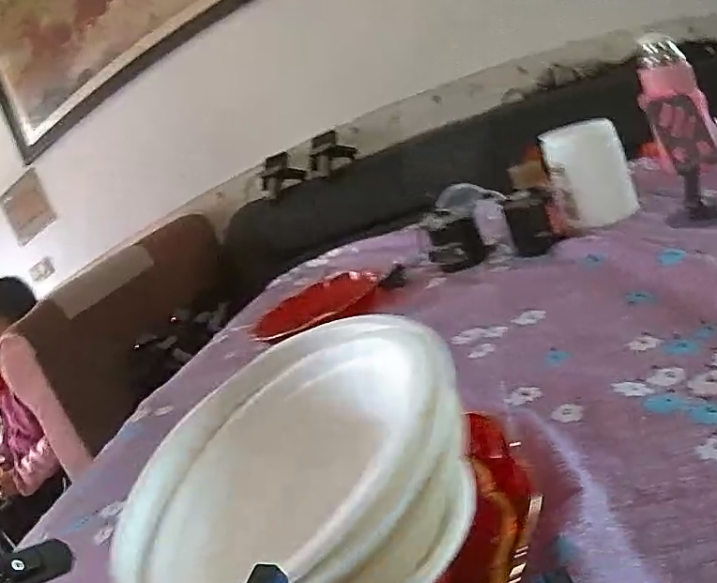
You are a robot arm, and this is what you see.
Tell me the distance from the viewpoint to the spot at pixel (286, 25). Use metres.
around 1.900 metres
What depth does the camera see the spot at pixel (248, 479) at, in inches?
around 9.2 inches
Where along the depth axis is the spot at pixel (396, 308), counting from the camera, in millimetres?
around 598 millimetres
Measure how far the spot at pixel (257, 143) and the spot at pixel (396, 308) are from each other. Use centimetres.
around 166.3 centimetres
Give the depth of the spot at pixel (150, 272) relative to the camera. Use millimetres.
around 1839 millimetres
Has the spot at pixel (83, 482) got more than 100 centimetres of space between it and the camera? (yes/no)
no
